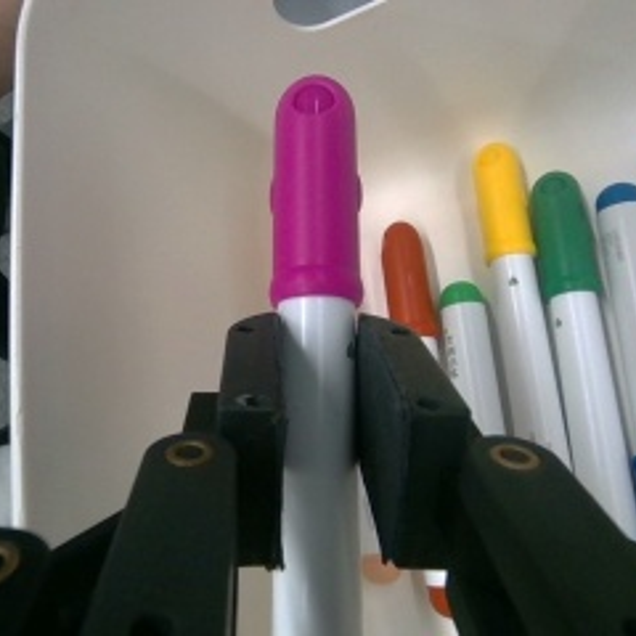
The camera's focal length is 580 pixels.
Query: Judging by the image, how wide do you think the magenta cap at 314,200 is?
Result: In reality, the magenta cap at 314,200 is 1.7 centimeters wide.
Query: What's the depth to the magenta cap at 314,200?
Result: In this image, the depth of the magenta cap at 314,200 is roughly 10.4 centimeters.
